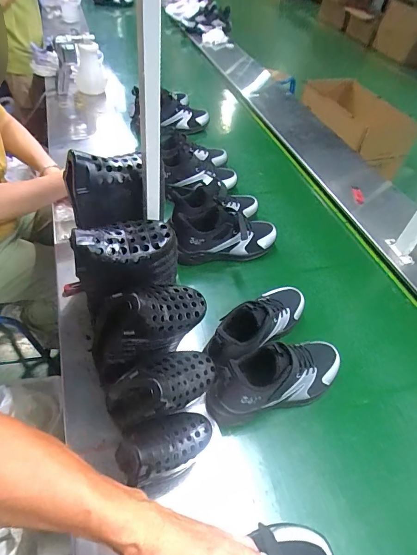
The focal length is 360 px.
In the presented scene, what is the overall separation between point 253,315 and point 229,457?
23.4 cm

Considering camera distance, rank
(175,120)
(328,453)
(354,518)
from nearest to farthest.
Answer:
(354,518), (328,453), (175,120)

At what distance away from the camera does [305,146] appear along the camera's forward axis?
53.16 inches

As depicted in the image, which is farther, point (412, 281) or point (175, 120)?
point (175, 120)

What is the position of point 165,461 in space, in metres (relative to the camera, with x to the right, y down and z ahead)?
(-0.056, 0.239, 0.463)

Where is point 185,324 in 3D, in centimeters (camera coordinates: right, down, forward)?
(-3.2, 6.6, 50.5)

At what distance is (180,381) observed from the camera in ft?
1.544

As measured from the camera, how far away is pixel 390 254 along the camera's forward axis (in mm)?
942

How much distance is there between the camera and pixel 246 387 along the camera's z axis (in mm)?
560

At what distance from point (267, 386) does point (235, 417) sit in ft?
0.265

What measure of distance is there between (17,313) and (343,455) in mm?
1046

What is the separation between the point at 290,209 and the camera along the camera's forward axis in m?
1.077

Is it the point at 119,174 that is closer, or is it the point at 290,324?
the point at 119,174

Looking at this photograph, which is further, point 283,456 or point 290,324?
point 290,324

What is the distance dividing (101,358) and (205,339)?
0.232m

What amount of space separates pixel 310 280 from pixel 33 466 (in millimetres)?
699

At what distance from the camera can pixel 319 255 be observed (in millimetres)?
948

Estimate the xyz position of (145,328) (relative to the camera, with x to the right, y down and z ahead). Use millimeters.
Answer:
(-81, 66, 459)

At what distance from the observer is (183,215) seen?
2.670 feet

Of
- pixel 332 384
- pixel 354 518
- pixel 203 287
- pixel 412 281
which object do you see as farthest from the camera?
pixel 412 281

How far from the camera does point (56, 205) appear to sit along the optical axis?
2.848 feet

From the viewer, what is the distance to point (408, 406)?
2.175 ft

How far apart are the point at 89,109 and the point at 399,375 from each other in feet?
4.384
